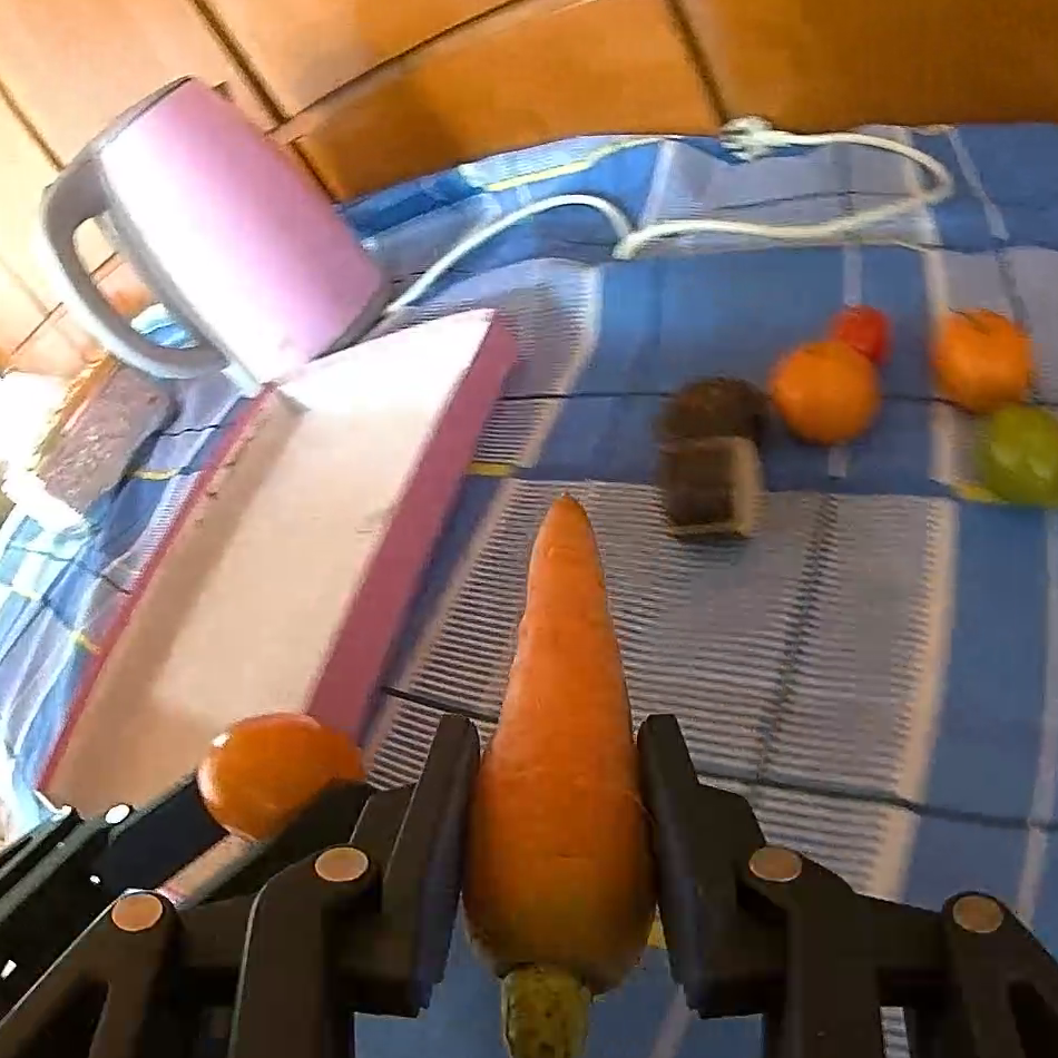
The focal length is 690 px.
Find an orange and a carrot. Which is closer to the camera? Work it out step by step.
Orange: at (276, 771), depth ≈ 13.3 cm
Carrot: at (566, 754), depth ≈ 10.2 cm
Comparison: 10.2 < 13.3
Closer: carrot
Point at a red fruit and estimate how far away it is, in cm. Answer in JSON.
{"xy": [863, 331], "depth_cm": 23.6}
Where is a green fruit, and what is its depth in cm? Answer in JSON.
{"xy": [1028, 453], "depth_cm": 17.1}
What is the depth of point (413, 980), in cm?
6.5
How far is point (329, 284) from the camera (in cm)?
42.8
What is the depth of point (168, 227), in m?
0.358
